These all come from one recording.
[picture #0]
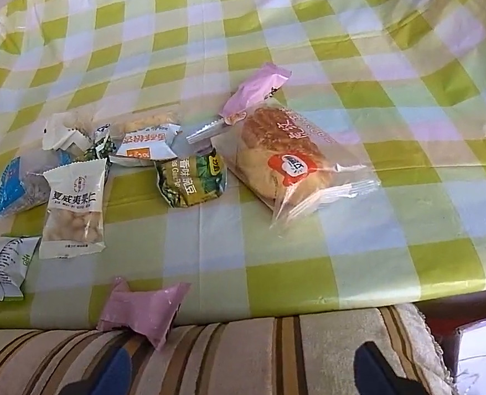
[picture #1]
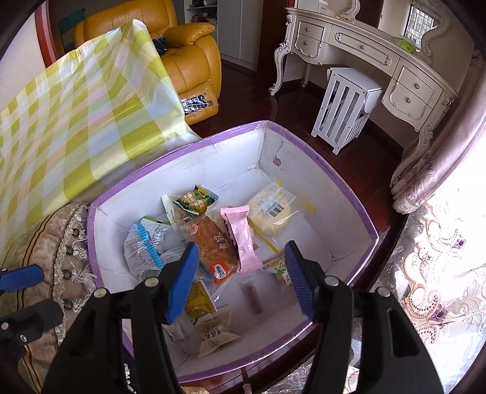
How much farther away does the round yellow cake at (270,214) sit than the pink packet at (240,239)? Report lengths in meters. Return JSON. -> {"estimate_m": 0.057}
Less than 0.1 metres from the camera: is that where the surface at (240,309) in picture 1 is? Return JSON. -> {"estimate": false}
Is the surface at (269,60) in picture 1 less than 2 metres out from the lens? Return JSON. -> {"estimate": true}
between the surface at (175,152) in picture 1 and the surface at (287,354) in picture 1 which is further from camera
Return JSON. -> {"estimate": "surface at (287,354) in picture 1"}
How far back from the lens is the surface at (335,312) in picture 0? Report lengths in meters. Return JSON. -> {"estimate_m": 0.197}
